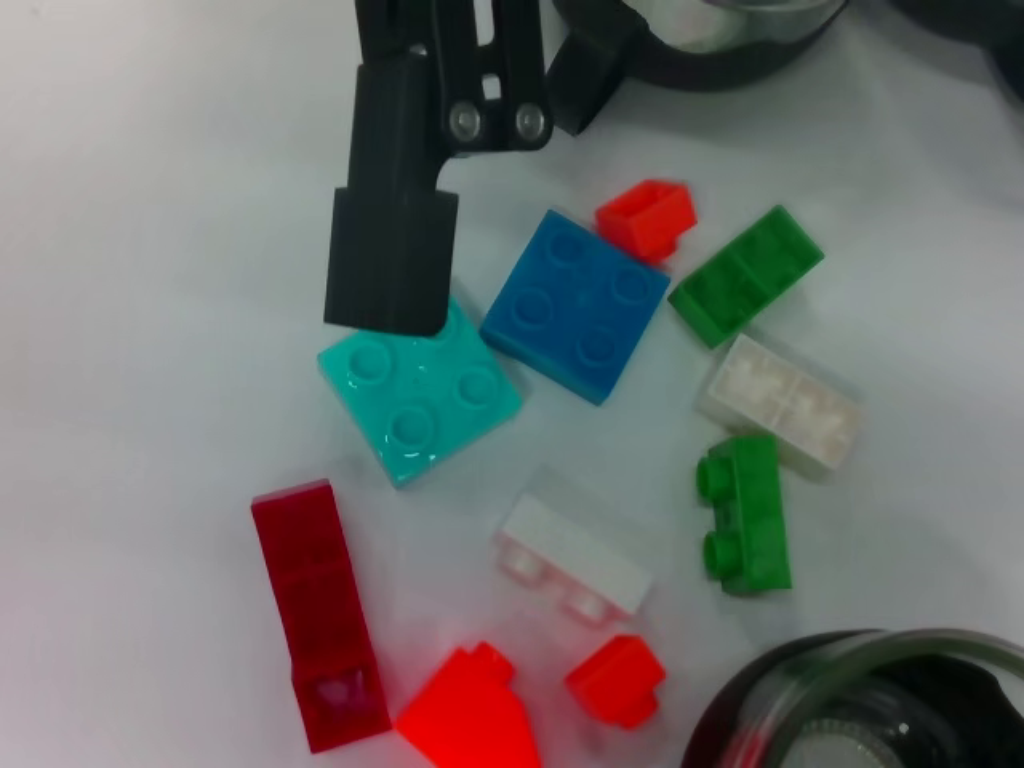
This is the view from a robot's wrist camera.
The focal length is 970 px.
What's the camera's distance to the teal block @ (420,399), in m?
About 0.199 meters.

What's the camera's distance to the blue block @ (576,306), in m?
About 0.206 meters.

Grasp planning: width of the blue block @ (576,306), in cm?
Just about 3.1 centimeters.

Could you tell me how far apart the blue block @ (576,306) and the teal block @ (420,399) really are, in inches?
Best guess: 1.5 inches.

